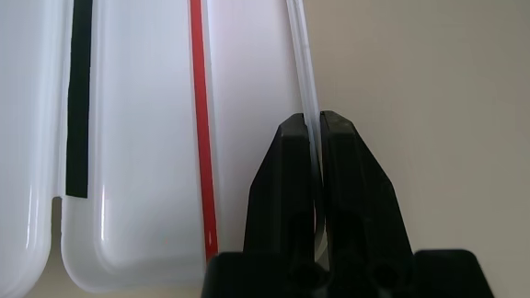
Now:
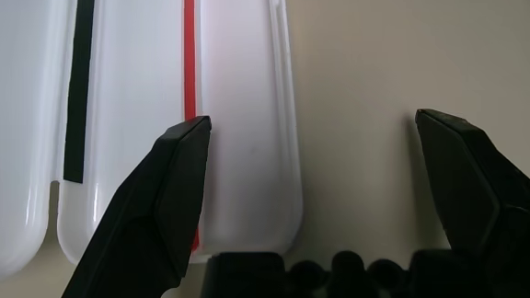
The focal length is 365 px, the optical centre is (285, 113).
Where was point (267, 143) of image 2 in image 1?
hidden
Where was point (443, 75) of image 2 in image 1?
[508, 94]
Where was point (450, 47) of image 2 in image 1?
[512, 66]
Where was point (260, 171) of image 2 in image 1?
hidden
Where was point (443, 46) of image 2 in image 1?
[505, 65]
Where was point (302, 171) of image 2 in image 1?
hidden
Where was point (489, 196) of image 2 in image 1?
on the gripper
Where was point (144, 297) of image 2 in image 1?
on the gripper
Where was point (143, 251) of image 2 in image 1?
on the gripper
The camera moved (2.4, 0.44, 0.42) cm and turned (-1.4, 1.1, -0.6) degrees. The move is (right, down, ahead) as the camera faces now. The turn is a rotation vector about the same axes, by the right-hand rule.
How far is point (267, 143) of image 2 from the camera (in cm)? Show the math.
Match in image 1: hidden, so can't triangulate
Depth ≈ 13.6 cm
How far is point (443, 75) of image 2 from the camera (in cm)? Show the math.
Match in image 1: (508, 94)
Lens distortion: small
Without the rotation = (508, 94) rotated by (1.4, -1.1, 0.6) degrees = (499, 88)
Parallax in x = 499 - 443 = 56 px
Pixels from centre = 499 - 285 = 214 px
Depth = (focal length × move right - pixels from centre × move ahead) / parallax = (365 × 2.4 - 214 × 0.42) / 56 = (876 - 89.88) / 56 = 786.12 / 56 = 14.0 cm
